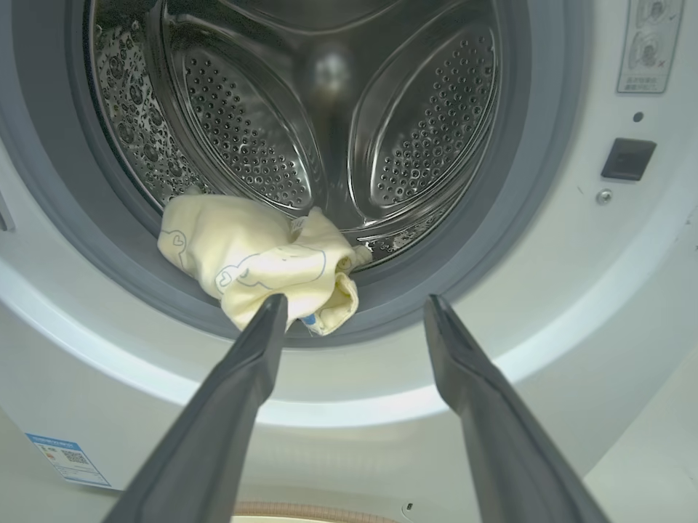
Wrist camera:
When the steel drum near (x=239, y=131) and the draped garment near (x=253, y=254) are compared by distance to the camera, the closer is the draped garment.
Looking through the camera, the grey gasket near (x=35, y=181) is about 21.6 centimeters away.
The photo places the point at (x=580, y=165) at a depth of 18.7 centimeters.
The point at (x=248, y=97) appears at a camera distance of 51.2 centimeters.
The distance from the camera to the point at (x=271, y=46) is 46.6 centimeters.
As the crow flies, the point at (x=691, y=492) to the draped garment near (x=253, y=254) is 69.2 centimeters.
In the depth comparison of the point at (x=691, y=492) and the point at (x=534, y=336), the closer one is the point at (x=534, y=336).
